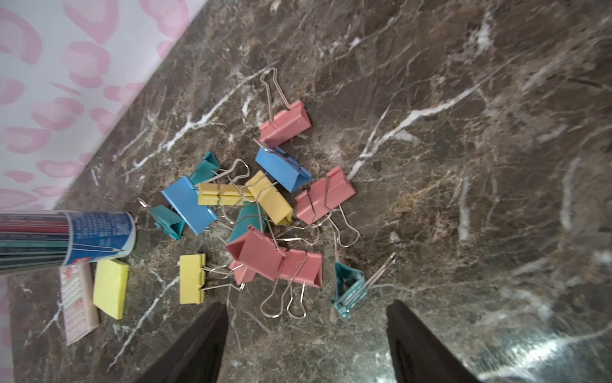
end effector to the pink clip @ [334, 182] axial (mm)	101
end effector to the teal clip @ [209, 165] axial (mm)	168
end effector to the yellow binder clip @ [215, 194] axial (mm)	114
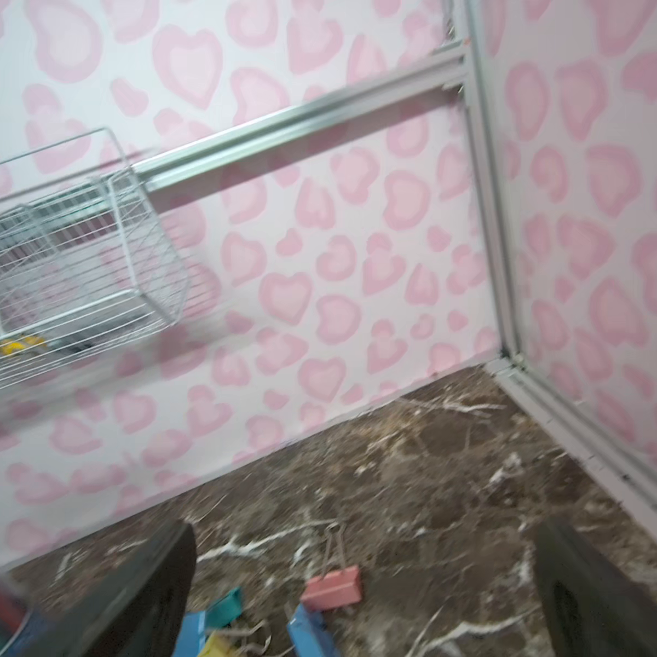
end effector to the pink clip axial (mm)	133
